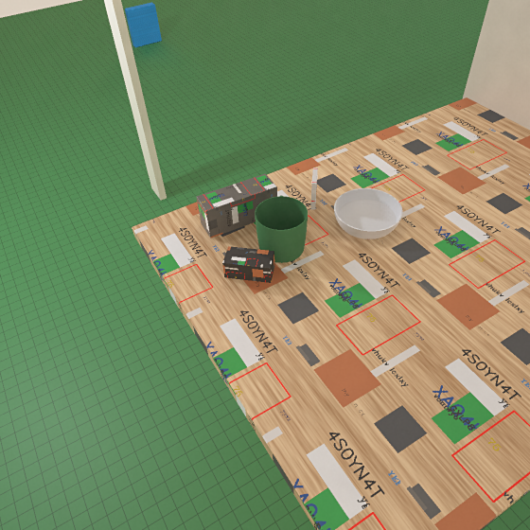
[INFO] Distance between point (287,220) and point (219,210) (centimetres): 13.3cm
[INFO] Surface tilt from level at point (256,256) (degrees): 0°
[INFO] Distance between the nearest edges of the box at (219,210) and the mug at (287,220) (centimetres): 2.0cm
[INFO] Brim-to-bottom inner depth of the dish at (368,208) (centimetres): 2.2cm
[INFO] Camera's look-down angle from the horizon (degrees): 46°
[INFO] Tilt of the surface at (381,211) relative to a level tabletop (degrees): 0°
